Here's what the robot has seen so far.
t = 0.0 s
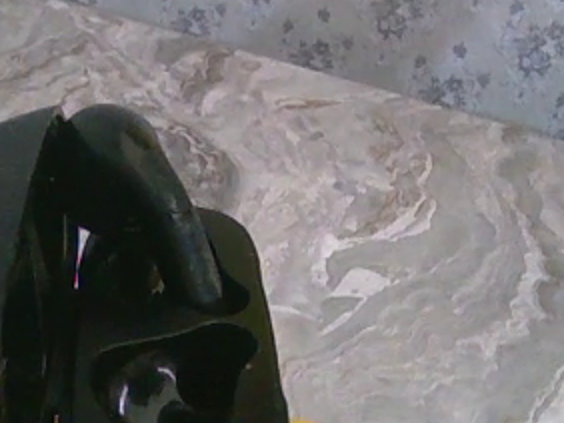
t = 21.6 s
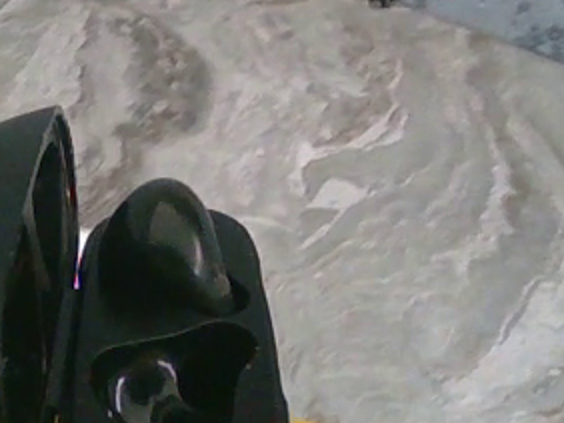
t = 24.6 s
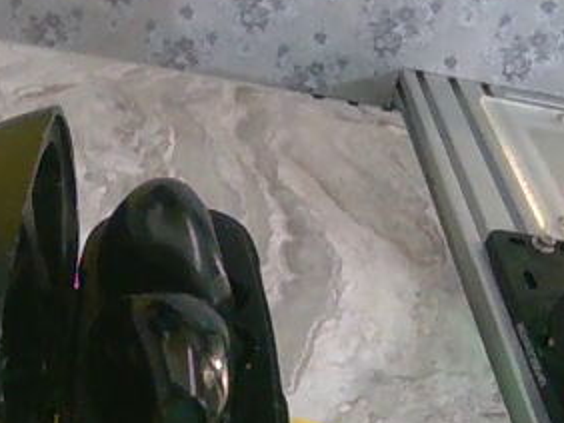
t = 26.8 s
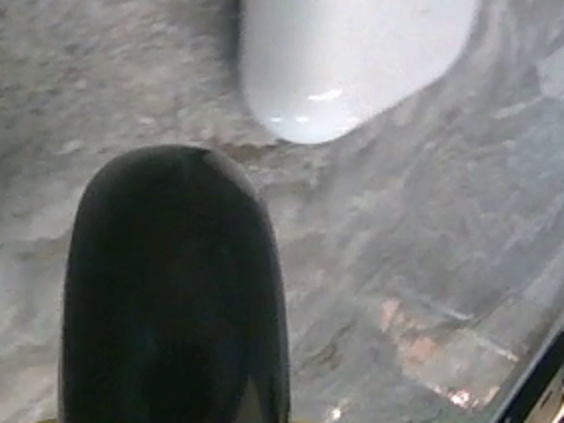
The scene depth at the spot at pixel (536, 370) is 18 inches.
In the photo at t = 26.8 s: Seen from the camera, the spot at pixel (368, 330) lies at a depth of 9 inches.
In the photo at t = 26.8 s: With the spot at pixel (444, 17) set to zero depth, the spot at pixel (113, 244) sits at -3 inches.
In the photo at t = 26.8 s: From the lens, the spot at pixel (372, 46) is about 5 inches away.
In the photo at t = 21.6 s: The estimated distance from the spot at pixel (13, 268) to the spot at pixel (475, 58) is 21 inches.
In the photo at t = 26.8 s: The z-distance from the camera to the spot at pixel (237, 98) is 5 inches.
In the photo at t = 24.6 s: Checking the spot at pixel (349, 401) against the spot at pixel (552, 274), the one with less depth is the spot at pixel (349, 401).
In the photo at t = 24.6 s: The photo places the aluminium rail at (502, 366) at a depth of 18 inches.
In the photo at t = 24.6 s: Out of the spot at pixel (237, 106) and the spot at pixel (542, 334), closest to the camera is the spot at pixel (542, 334).
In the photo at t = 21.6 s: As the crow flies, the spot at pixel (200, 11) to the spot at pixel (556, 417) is 12 inches.
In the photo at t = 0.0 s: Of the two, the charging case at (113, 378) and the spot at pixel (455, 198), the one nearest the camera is the charging case at (113, 378).
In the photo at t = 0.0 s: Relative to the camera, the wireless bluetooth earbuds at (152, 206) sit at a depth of 3 inches.
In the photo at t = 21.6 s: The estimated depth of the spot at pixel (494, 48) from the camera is 23 inches.
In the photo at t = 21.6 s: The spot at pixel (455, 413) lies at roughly 14 inches from the camera.
